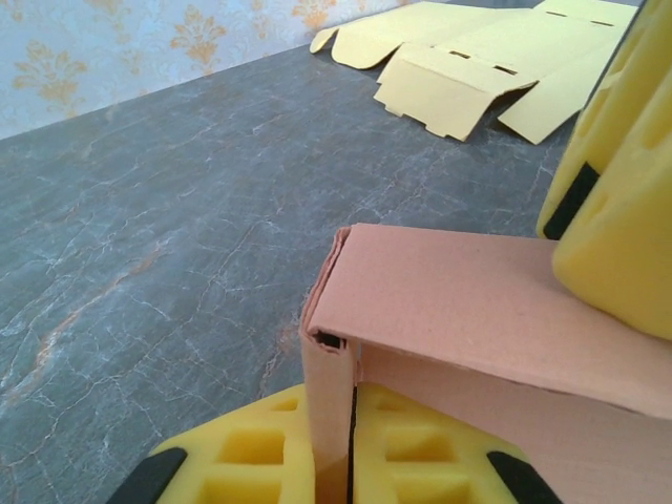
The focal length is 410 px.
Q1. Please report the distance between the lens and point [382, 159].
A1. The depth is 28.9 centimeters.

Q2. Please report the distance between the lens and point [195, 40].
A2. The depth is 42.3 centimeters.

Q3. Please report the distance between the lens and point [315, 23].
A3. The depth is 49.2 centimeters.

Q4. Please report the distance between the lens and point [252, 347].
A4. The depth is 18.3 centimeters.

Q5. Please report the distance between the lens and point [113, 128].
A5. The depth is 36.0 centimeters.

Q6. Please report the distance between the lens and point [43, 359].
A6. The depth is 18.6 centimeters.

